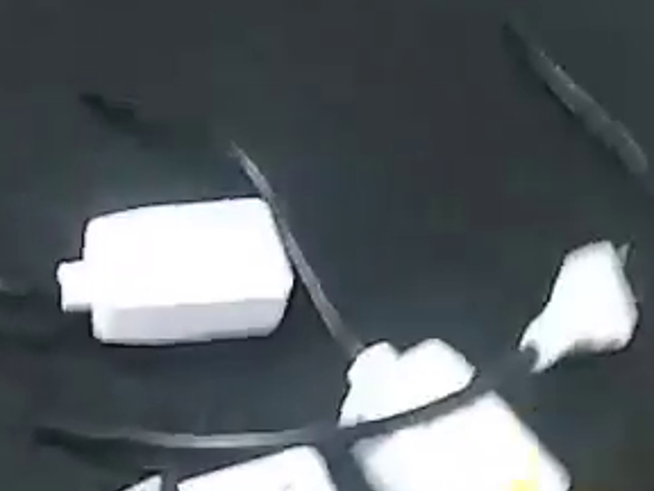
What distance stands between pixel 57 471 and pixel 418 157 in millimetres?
149

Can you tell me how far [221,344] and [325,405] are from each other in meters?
0.032

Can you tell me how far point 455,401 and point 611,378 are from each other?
61mm

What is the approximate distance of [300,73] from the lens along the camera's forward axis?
337 mm

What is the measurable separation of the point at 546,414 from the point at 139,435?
10.5 cm

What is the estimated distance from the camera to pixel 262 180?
29.0cm

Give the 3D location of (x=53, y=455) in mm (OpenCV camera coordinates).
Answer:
(-65, 50, 237)

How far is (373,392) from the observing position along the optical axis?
24.7 cm

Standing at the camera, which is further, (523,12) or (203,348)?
(523,12)

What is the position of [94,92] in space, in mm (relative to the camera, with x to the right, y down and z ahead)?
(-72, -47, 317)

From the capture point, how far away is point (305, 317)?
0.276 m

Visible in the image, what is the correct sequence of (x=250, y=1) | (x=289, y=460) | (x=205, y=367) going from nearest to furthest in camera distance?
(x=289, y=460) → (x=205, y=367) → (x=250, y=1)

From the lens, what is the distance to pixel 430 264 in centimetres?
29.6

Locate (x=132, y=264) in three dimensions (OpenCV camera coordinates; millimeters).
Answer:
(-48, 5, 255)

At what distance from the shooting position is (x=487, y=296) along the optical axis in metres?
0.292

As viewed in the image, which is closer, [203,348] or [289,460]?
[289,460]

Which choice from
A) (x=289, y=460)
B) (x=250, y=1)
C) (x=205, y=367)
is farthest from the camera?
(x=250, y=1)

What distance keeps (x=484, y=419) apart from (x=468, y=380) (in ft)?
0.037

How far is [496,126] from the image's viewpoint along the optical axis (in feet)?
1.106

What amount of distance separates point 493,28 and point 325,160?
0.092 meters

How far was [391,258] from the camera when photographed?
0.968 feet

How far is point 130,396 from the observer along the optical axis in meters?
0.251
